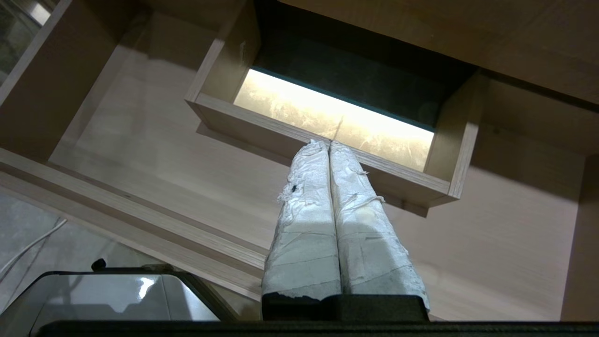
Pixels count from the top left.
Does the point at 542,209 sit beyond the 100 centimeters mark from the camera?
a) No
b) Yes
a)
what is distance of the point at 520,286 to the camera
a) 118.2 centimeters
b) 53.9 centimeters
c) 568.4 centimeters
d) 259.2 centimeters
b)
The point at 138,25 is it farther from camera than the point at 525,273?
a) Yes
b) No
a)
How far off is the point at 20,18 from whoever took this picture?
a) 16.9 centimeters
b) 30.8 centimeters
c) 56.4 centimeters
c)
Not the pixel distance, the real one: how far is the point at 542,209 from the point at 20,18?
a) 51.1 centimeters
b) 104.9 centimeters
b)
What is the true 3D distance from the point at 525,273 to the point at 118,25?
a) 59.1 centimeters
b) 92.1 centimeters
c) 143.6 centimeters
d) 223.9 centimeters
b)
